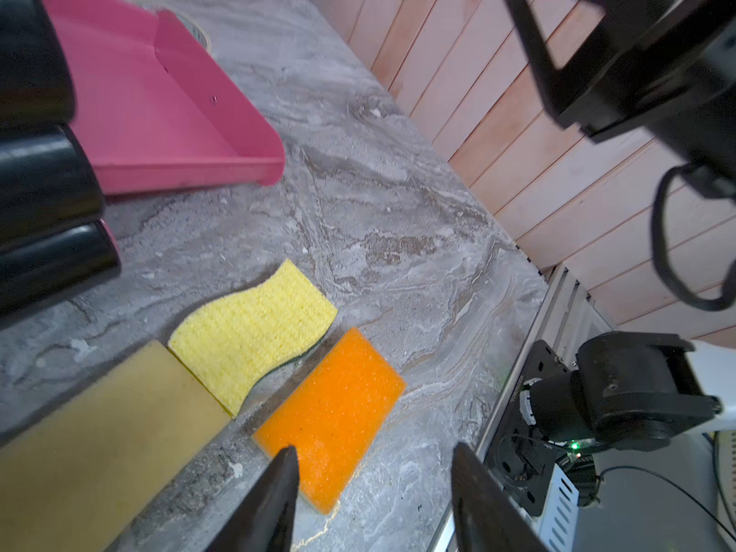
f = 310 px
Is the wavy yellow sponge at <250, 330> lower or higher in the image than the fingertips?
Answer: higher
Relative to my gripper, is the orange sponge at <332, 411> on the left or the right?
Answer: left
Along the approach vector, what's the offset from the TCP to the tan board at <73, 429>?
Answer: approx. 5.1 cm
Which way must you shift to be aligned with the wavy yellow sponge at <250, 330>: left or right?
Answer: left
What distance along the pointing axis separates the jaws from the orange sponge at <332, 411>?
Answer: approx. 10.4 cm
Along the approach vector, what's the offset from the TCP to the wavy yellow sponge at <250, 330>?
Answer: approx. 12.6 cm
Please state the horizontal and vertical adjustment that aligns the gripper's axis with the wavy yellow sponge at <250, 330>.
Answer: 9.0 cm to the left / 4.4 cm down
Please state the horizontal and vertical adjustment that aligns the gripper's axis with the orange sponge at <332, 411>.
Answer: 3.1 cm to the left / 9.8 cm down
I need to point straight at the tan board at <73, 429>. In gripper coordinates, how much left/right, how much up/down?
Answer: 15.9 cm to the left / 5.1 cm down
